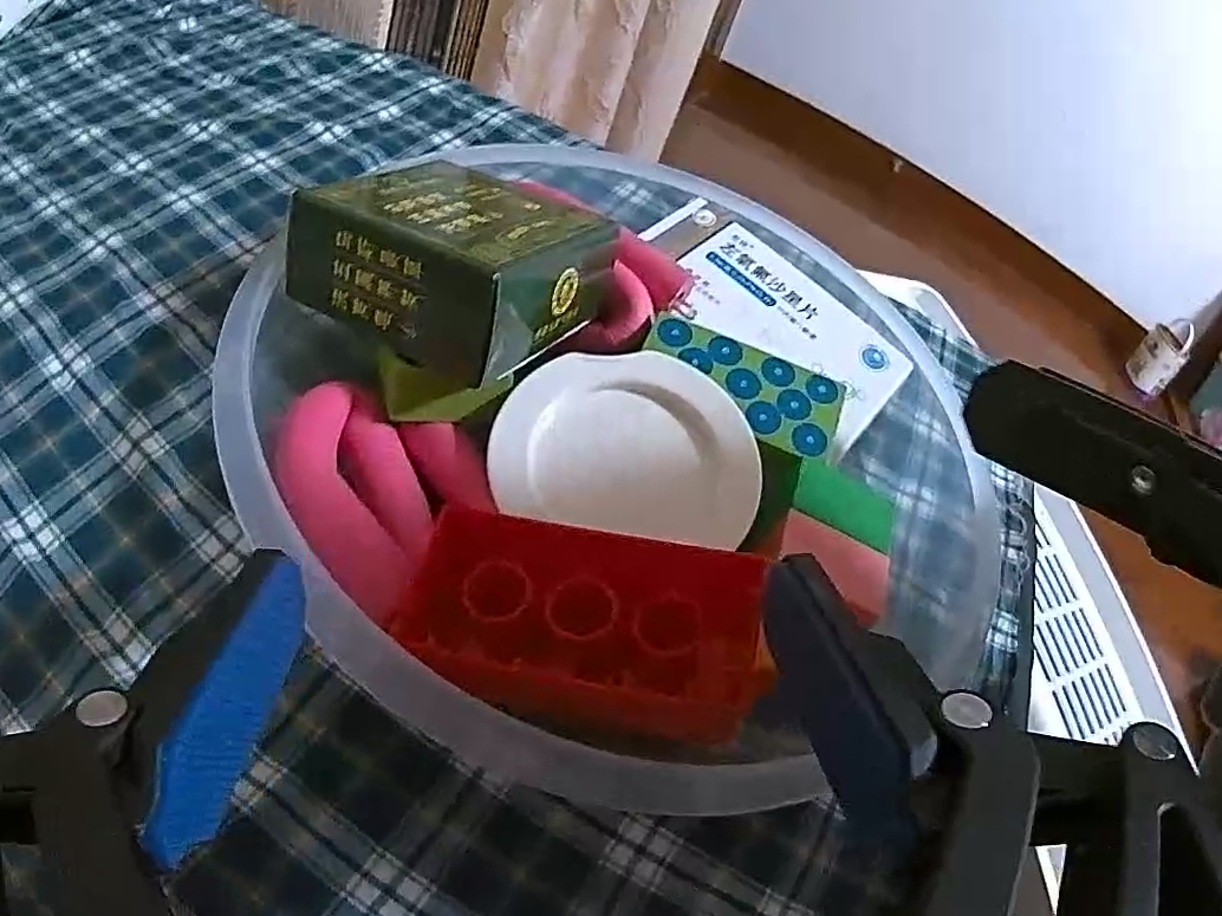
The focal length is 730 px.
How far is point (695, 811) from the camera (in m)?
0.11
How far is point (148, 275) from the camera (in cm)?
21.3
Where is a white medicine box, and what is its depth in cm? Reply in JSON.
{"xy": [812, 320], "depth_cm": 22.8}
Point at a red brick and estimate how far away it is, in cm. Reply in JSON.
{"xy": [587, 640], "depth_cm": 12.7}
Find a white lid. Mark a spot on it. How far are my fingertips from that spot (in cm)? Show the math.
Where the fingertips would meet: at (526, 551), depth ≈ 13.1 cm
White lid: at (623, 450), depth ≈ 17.5 cm
Ahead = object depth - fingertip depth = 17.5 - 13.1 = 4.4 cm
Right of the fingertips ≈ 2.3 cm
Down from the fingertips ≈ -1.3 cm
Distance = √(ahead² + right² + down²) = √(4.4² + 2.3² + (-1.3)²) = 5.1 cm
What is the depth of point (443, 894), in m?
0.12
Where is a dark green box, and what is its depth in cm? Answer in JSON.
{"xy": [434, 261], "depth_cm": 16.4}
